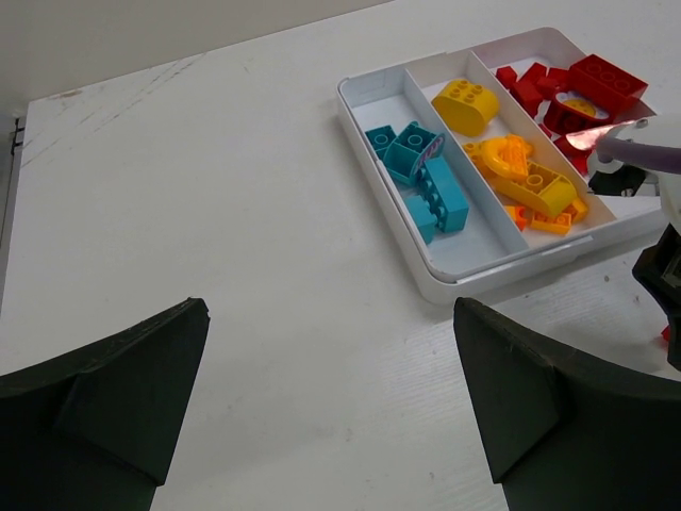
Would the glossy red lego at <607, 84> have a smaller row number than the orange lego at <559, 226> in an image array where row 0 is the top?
yes
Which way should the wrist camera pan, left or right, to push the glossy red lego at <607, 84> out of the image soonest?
left
